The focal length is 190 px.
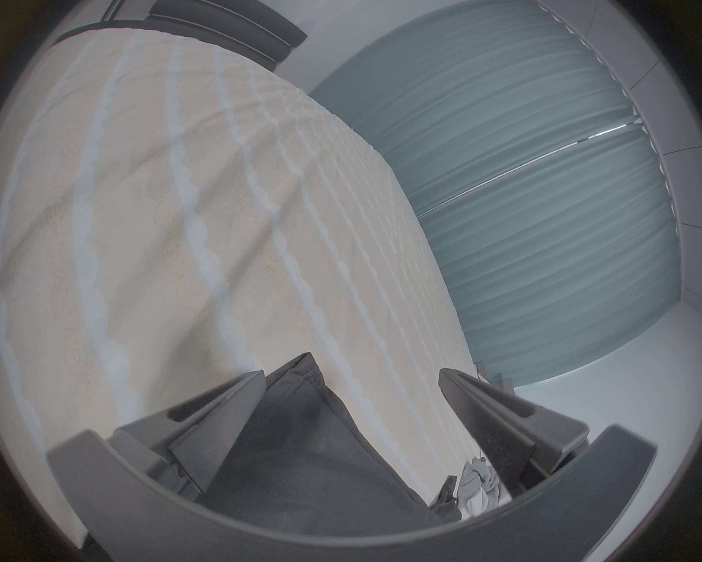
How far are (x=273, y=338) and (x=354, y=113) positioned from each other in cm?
189.2

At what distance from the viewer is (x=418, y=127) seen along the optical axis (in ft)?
3.690

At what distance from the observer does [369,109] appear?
124.1 centimetres

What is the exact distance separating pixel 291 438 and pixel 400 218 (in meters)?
0.663

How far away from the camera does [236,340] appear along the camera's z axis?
110 millimetres

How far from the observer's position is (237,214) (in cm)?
13.8

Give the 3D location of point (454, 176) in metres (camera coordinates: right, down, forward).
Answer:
(0.723, -0.725, 1.116)

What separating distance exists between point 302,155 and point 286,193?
4.26 inches

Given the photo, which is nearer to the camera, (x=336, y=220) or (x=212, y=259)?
(x=212, y=259)

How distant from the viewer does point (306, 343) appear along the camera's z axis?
15.5cm

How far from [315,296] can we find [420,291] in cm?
39.1

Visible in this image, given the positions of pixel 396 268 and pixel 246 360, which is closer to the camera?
pixel 246 360

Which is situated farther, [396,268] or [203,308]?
[396,268]

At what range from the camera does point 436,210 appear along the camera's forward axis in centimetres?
124.5

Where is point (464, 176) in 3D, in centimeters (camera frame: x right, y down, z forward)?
(78.1, -71.8, 108.5)

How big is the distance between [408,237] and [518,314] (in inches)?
48.36

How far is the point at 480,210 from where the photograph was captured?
1.098 metres

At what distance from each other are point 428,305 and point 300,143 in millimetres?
494

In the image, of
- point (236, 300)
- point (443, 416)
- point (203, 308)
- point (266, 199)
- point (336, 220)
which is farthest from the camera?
point (443, 416)

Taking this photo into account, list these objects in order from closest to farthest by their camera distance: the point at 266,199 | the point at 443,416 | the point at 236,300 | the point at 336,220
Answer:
the point at 236,300
the point at 266,199
the point at 336,220
the point at 443,416

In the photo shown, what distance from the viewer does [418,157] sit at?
3.922 ft

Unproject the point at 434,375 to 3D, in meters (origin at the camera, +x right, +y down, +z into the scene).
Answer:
(0.189, 0.215, 0.379)

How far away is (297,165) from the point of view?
0.232m
